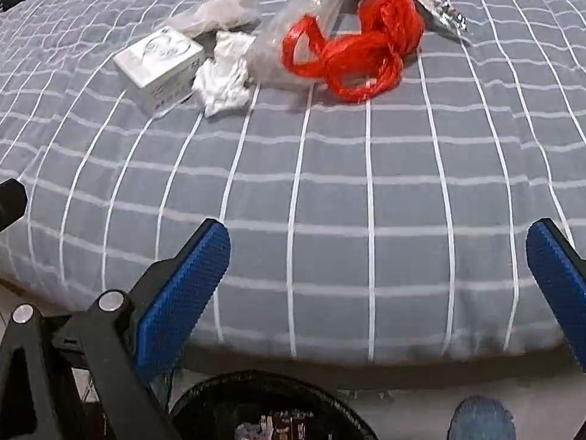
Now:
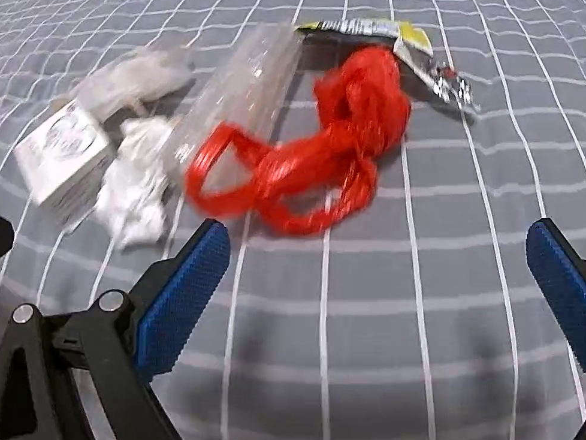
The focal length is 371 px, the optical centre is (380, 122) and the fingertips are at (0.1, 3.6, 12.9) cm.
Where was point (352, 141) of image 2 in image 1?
[385, 41]
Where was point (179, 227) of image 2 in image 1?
[257, 103]
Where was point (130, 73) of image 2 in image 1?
[213, 9]
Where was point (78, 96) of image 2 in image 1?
[168, 25]
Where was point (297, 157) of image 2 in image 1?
[351, 42]
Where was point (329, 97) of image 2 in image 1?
[368, 14]
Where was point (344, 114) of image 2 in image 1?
[379, 27]
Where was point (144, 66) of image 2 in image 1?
[226, 3]
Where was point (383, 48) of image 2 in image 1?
out of view
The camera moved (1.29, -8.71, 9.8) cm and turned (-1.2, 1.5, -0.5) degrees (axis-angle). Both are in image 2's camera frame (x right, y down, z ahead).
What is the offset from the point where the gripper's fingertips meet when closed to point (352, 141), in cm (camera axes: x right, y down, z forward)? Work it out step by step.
Same point in image 1: (385, 41)
Lens distortion: small
With the camera's turn undone = (385, 41) rotated by (1.2, -1.5, 0.5) degrees = (376, 33)
Disparity in y = 33 − 141 = -108 px
Pixels from centre = 33 − 122 = -89 px
Depth = (focal length × move down − pixels from centre × move ahead) ÷ disparity = (371 × (-8.71) − (-89) × 9.8) ÷ (-108) = (-3231.41 − (-872.2)) ÷ (-108) = -2359.21 ÷ (-108) = 21.8 cm
Right of the camera = (x − centre x) × depth ÷ focal length = (352 − 380) × 21.8 ÷ 371 = -1.6 cm
Down from the camera = (y − centre y) × depth ÷ focal length = (141 − 122) × 21.8 ÷ 371 = 1.1 cm
Offset = (right, down, depth) − fingertips = (-1.6, 1.1, 21.8) − (0.1, 3.6, 12.9) = (-1.7, -2.5, 8.9) cm
Between the fingers? no
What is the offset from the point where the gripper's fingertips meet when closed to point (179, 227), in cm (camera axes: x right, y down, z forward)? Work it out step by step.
Same point in image 1: (257, 103)
Lens distortion: too large to triangulate
Depth by eye ≈ 19.5 cm
Right of the camera ≈ -12.3 cm
Down from the camera ≈ 6.4 cm
Offset = (right, down, depth) − fingertips = (-12.3, 6.4, 19.5) − (0.1, 3.6, 12.9) = (-12.4, 2.8, 6.6) cm
Between the fingers? no
